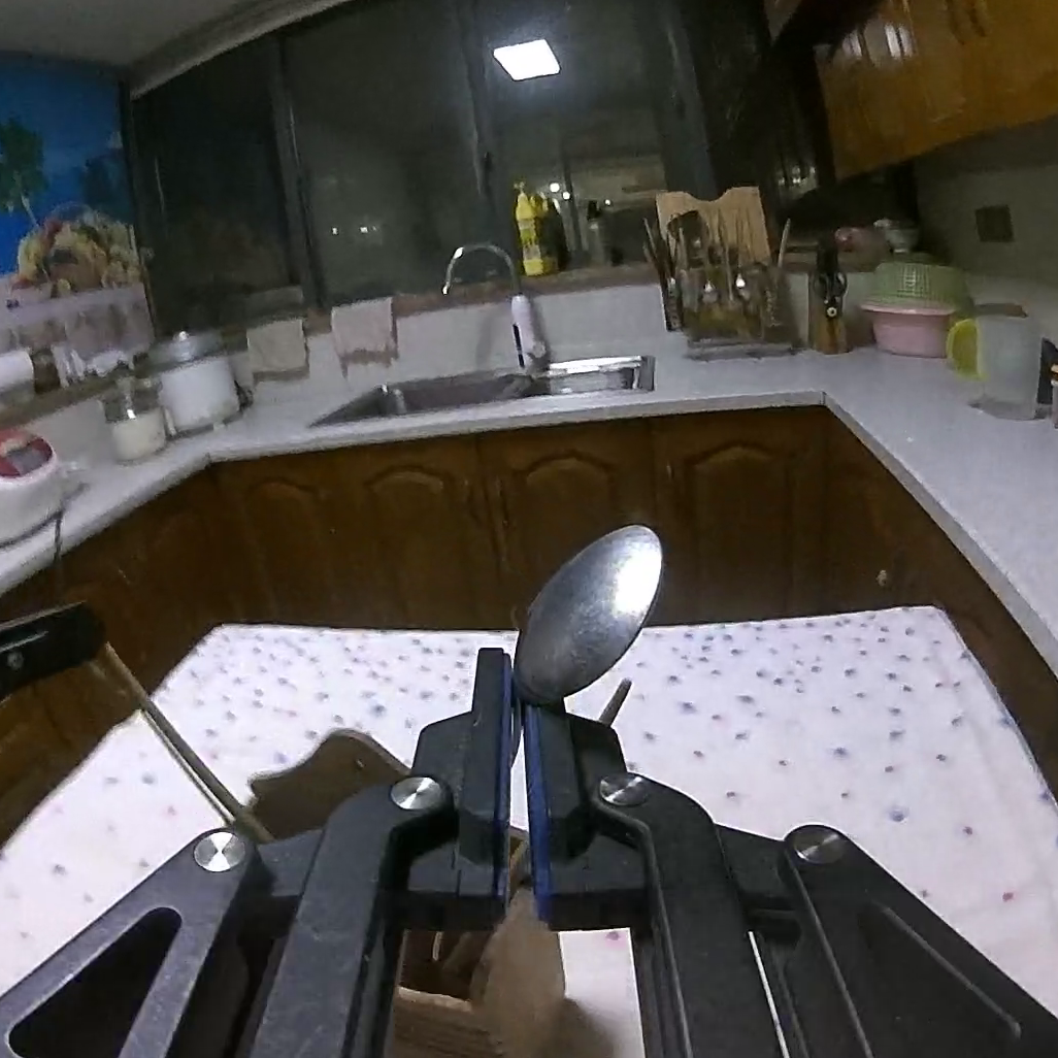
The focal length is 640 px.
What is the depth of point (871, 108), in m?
1.08
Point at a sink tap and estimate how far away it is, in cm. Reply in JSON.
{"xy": [531, 354], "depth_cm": 163.9}
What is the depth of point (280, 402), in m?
1.92
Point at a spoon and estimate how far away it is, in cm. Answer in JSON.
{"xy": [588, 615], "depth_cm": 10.8}
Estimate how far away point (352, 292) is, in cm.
198.7
